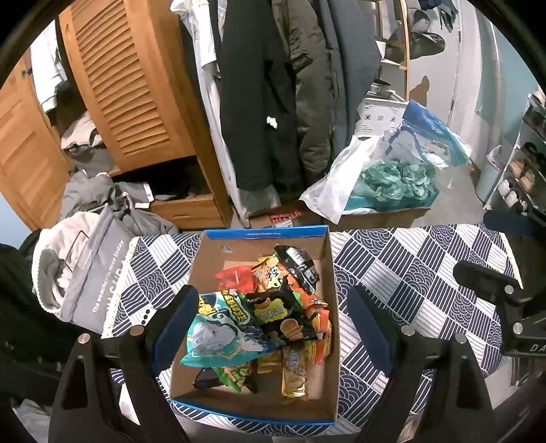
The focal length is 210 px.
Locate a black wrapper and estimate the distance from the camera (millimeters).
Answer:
(300, 264), 316 millimeters

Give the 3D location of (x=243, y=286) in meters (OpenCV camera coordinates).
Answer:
(-0.049, 0.101, 0.359)

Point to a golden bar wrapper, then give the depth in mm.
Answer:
(293, 375), 271 mm

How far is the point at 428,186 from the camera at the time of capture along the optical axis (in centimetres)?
48.0

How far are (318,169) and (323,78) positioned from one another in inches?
10.13

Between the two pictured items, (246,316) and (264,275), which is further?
(264,275)

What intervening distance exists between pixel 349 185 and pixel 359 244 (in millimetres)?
186

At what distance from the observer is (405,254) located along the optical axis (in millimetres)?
401

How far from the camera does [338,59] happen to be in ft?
1.218

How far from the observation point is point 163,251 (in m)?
0.495

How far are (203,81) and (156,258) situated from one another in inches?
20.01

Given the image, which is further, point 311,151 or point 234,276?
point 311,151

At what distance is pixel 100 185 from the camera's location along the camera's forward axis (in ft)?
1.996

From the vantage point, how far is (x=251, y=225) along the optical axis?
0.882 m

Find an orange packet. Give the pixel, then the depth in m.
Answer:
(273,276), 0.337 m

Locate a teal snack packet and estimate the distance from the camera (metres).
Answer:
[218, 336], 0.204 metres

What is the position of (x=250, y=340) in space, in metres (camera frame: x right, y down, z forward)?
(-0.024, 0.124, 0.208)

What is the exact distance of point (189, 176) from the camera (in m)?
1.067

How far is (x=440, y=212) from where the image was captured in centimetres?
89.1

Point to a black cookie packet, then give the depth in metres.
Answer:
[280, 315], 0.279 metres

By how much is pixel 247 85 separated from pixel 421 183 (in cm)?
52.8

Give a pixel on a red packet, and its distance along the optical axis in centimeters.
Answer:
[235, 278], 39.0 centimeters

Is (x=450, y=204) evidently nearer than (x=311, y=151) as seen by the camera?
No
